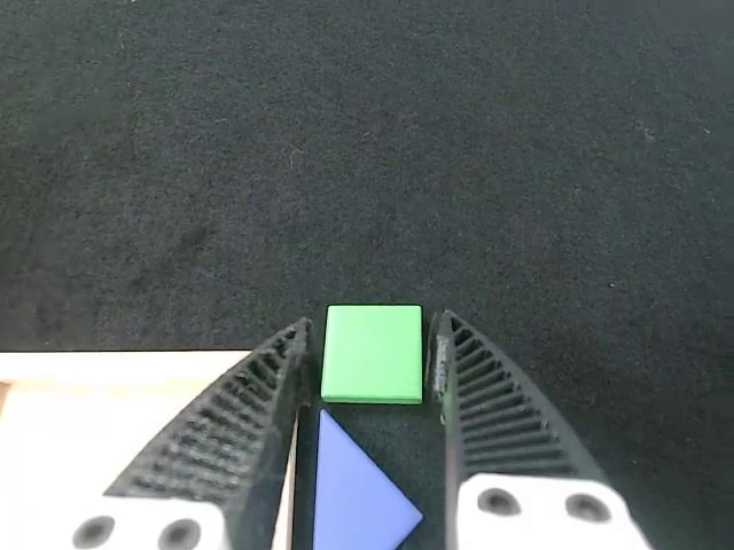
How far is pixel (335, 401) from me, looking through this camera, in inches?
7.3 in

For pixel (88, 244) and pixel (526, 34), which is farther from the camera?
pixel (526, 34)

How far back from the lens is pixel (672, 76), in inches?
10.0 in

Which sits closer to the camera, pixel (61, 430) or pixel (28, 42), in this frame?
pixel (61, 430)

